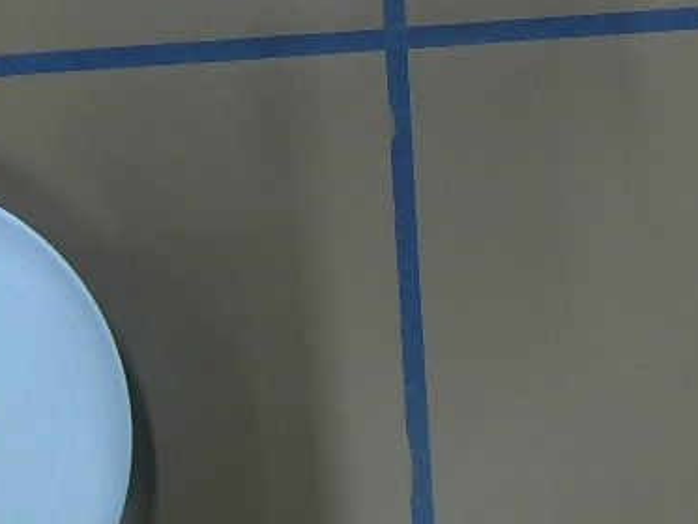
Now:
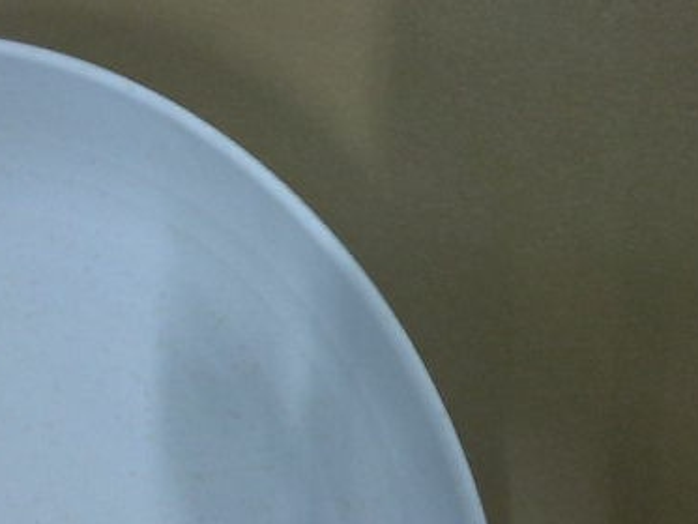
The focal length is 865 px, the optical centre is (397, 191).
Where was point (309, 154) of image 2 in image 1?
[47, 203]
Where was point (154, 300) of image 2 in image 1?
out of view
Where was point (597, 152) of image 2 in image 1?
[171, 190]
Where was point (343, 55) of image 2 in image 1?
[57, 157]
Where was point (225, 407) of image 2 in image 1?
[19, 319]
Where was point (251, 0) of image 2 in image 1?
[12, 136]
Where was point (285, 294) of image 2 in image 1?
[37, 266]
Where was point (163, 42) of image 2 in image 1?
out of view
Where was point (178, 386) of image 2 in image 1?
out of view
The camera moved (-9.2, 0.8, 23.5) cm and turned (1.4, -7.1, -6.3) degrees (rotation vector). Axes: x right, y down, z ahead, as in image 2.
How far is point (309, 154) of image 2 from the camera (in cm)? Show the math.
Match in image 1: (47, 203)
Lens distortion: small
Without the rotation = (47, 203) rotated by (-1.4, 7.1, 6.3) degrees = (166, 192)
Disparity in x = 166 - 309 = -143 px
Pixels from centre = 166 - 397 = -231 px
Depth = (focal length * move right - pixels from centre * move ahead) / disparity = (865 * (-9.2) - (-231) * 23.5) / (-143) = (-7958 - (-5428.5)) / (-143) = -2529.5 / (-143) = 17.7 cm
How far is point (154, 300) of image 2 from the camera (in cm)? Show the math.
Match in image 1: out of view, so can't triangulate
Depth ≈ 17.5 cm
